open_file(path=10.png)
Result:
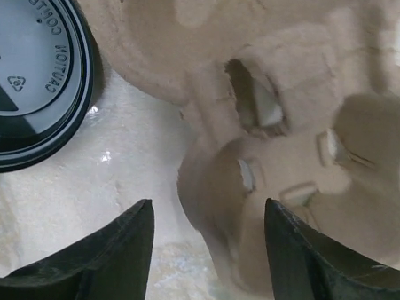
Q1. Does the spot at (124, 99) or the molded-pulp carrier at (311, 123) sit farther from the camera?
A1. the spot at (124, 99)

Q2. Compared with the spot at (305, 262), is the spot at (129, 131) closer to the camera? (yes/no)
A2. no

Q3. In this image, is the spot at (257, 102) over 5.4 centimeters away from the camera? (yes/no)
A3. yes

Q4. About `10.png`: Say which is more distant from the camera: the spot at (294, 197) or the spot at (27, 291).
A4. the spot at (294, 197)

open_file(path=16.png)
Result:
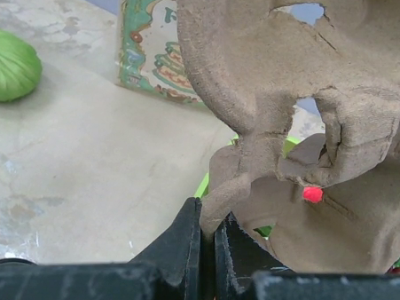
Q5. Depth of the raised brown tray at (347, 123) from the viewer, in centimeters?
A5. 9.3 centimeters

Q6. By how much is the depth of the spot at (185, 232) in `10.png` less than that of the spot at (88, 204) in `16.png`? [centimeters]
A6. 27.8 centimeters

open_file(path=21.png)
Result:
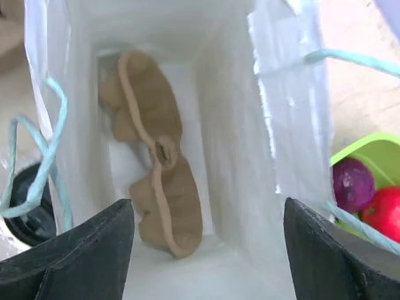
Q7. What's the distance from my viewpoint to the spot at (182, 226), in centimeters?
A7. 35.4 centimeters

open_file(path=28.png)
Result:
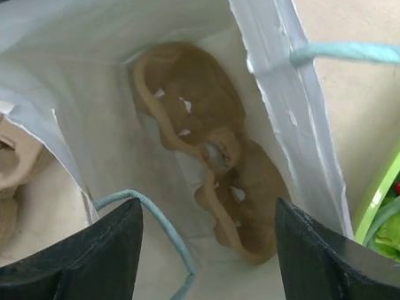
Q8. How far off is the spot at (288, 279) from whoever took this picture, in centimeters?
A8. 11.8 centimeters

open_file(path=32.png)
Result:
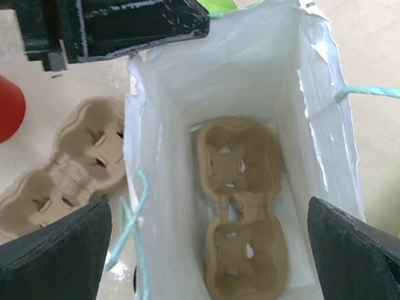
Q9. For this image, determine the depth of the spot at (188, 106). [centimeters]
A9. 31.6 centimeters

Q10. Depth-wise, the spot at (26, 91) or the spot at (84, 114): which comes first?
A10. the spot at (84, 114)

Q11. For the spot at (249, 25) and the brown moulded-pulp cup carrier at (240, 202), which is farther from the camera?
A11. the brown moulded-pulp cup carrier at (240, 202)

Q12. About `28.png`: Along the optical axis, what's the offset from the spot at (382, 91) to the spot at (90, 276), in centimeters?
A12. -27.8 centimeters

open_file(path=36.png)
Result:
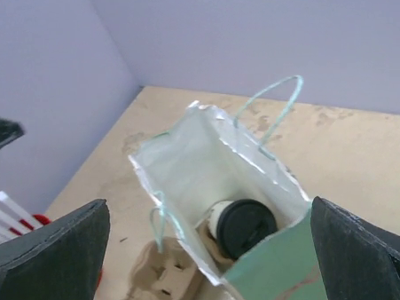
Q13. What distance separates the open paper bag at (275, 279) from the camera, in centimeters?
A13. 34.6 centimeters

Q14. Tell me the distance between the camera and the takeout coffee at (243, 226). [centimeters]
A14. 47.1 centimeters

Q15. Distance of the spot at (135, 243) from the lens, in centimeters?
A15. 66.6 centimeters

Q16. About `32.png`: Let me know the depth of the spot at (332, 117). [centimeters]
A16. 19.8 centimeters

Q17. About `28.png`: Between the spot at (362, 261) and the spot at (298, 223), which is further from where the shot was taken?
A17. the spot at (298, 223)

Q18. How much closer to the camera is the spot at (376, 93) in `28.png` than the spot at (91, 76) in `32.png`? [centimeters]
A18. 16.5 centimeters

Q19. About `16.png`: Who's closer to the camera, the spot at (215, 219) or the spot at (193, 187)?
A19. the spot at (215, 219)

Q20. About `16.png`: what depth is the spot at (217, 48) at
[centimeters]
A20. 8.5 centimeters

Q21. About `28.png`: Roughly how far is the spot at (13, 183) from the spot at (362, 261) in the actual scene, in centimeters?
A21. 31.7 centimeters

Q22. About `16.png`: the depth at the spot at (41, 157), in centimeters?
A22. 49.2 centimeters

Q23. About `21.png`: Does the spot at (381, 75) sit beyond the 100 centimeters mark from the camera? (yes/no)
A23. no

